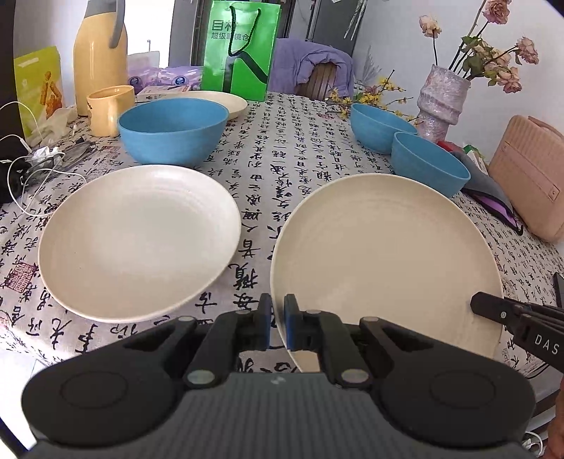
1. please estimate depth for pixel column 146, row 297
181 millimeters
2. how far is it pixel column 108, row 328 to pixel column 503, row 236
595 millimeters
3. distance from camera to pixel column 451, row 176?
306 millimeters
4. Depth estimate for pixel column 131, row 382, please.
50 millimeters
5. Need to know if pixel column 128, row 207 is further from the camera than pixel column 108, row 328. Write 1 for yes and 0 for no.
1
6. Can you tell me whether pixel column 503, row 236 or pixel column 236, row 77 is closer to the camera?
pixel column 503, row 236
